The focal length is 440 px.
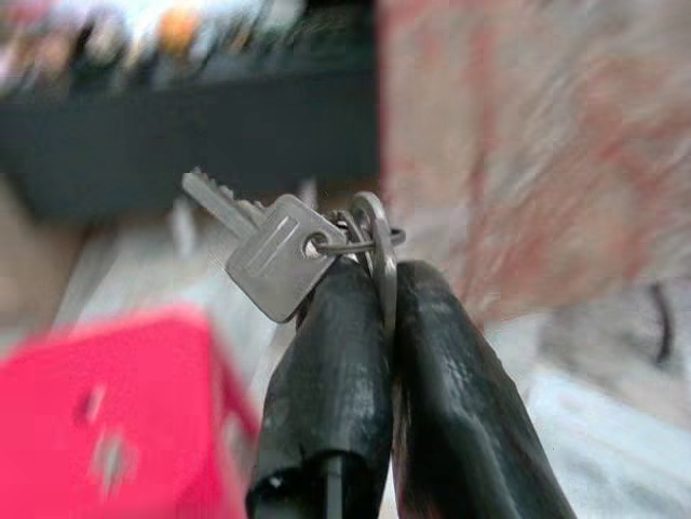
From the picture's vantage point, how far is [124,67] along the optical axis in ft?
3.56

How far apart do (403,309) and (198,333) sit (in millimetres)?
529

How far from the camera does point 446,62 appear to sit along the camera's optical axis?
52.1 centimetres

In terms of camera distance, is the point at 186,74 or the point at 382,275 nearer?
the point at 382,275

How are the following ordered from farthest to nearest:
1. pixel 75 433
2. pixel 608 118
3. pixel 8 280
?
pixel 8 280 > pixel 608 118 > pixel 75 433

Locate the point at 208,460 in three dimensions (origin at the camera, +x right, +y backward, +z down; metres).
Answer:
(-0.135, -0.426, 0.203)

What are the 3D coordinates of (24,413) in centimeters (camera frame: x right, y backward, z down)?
(-35.6, -48.0, 17.7)

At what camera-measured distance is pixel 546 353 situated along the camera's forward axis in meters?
1.03

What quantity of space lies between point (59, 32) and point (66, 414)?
108.6 centimetres

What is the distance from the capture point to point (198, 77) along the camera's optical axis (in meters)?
1.05

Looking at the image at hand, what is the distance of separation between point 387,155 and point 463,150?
11.1cm

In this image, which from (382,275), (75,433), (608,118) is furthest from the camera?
(608,118)

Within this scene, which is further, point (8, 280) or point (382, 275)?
point (8, 280)

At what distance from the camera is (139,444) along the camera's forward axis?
0.44 meters

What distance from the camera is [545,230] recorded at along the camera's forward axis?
0.72m

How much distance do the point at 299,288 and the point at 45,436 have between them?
0.51 metres

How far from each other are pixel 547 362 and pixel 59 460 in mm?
950

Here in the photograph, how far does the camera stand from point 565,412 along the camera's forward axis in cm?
90.8

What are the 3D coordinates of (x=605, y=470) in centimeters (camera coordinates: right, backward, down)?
(49.7, -82.3, 41.4)

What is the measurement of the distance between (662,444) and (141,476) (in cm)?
94.7

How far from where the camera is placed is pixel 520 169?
63.5 centimetres

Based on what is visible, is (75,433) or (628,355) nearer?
(75,433)

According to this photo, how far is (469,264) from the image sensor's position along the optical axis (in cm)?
71.4
